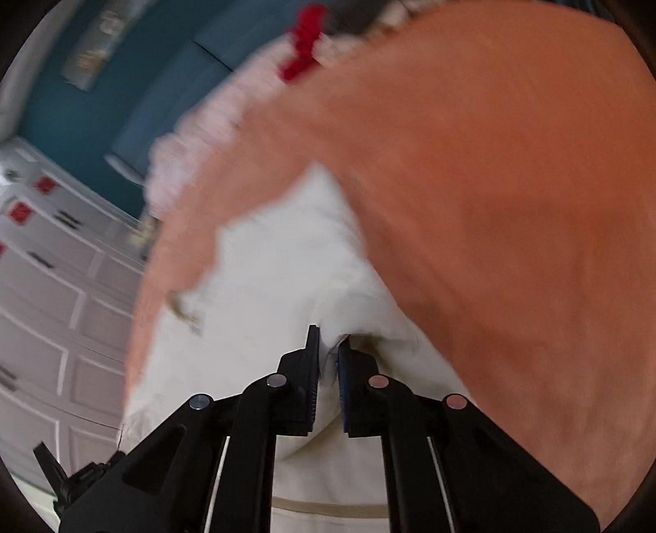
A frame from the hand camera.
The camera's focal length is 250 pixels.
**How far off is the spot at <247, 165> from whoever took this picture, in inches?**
Around 20.6 inches.

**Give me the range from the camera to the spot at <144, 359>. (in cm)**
Roughly 45.4 centimetres.

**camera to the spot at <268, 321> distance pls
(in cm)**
Somewhere near 22.2 centimetres.

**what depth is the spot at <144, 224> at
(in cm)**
146.0 centimetres.

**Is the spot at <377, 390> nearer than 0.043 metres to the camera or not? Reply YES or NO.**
NO

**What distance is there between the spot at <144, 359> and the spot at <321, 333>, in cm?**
About 58.0 centimetres.

